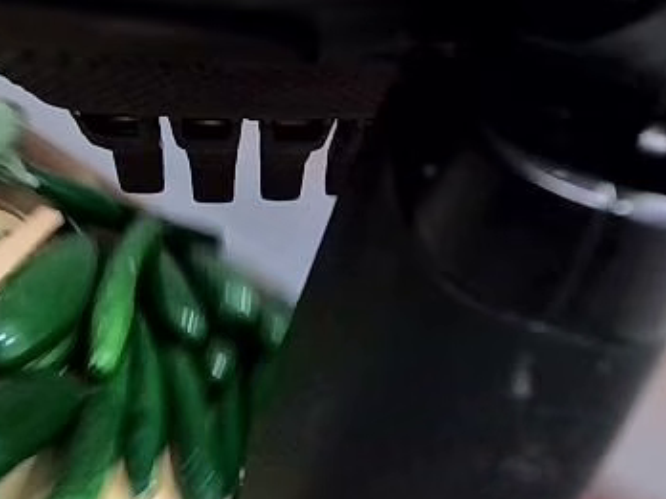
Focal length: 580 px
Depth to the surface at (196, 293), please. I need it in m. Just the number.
0.418
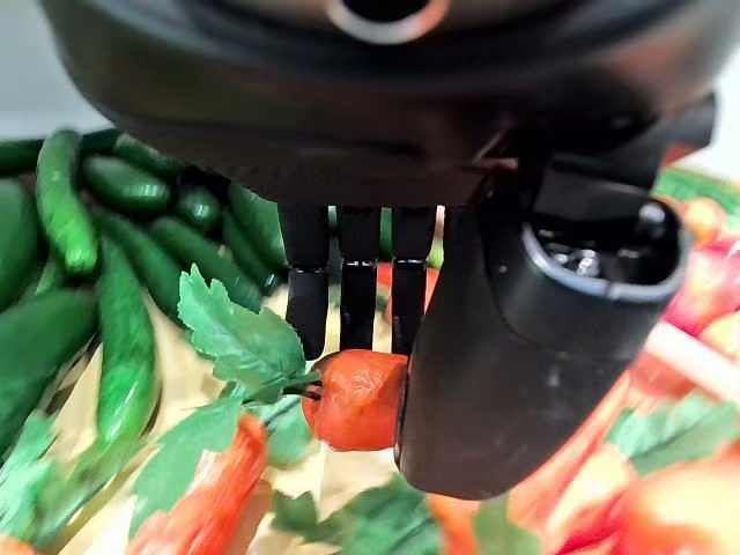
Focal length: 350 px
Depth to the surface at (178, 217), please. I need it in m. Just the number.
0.323
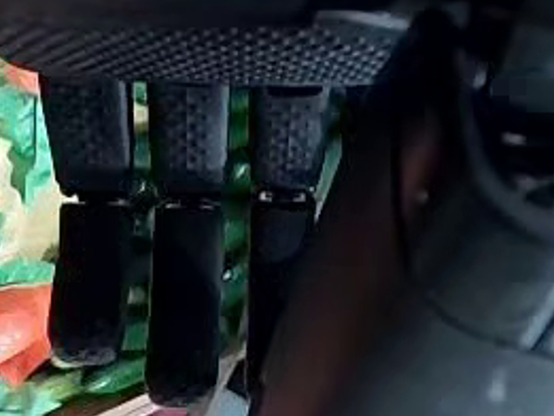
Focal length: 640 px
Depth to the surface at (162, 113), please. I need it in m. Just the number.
0.137
